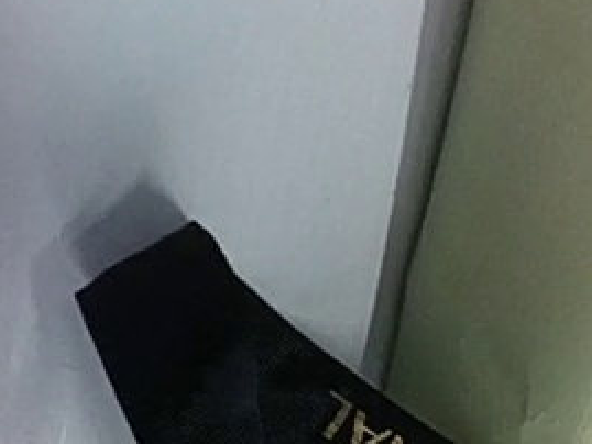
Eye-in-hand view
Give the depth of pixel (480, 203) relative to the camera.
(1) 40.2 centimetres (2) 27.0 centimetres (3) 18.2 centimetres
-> (3) 18.2 centimetres
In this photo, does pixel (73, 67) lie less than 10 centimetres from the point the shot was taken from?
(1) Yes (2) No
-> (2) No
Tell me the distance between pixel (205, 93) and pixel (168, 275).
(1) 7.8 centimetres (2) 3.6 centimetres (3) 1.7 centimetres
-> (2) 3.6 centimetres
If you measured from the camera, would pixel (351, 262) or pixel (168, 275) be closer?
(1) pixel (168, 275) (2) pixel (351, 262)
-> (1) pixel (168, 275)
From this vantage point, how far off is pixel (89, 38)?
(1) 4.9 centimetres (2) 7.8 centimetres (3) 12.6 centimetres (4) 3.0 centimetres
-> (3) 12.6 centimetres
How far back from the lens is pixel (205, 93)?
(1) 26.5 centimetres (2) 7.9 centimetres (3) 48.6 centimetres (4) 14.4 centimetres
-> (4) 14.4 centimetres
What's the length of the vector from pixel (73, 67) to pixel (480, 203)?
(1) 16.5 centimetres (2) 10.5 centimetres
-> (2) 10.5 centimetres
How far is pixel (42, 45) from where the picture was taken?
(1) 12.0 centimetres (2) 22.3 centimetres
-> (1) 12.0 centimetres
